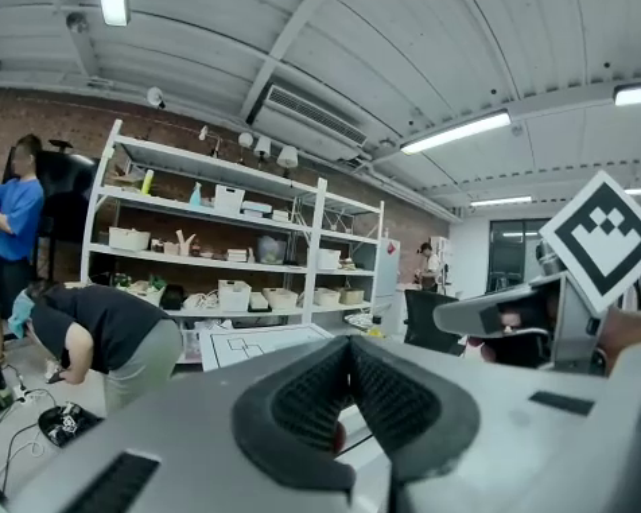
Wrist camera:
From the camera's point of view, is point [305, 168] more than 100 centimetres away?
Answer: yes
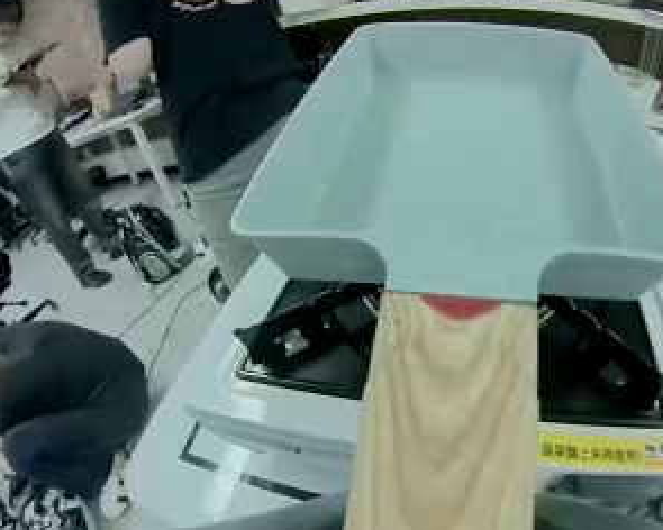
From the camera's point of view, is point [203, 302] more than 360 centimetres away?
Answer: no
